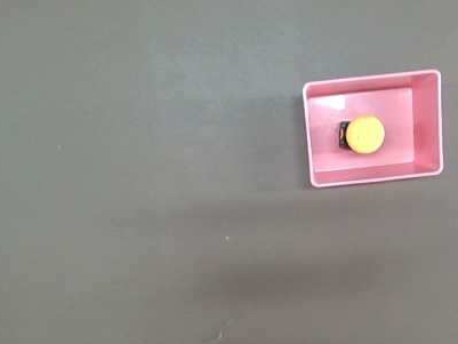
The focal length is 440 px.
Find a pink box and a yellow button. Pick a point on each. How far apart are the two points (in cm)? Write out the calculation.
Pink box: pixel (403, 100), depth ~ 52.7 cm
Yellow button: pixel (364, 130), depth ~ 45.4 cm
Gap in the image plane ~ 8.2 cm
Depth gap = 52.7 - 45.4 = 7.3 cm
Total distance = sqrt(gap in the image plane**2 + depth gap**2) = sqrt(8.2**2 + 7.3**2) = 11.0 cm
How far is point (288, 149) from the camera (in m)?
0.536
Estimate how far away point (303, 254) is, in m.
0.564
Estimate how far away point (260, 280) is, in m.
0.570
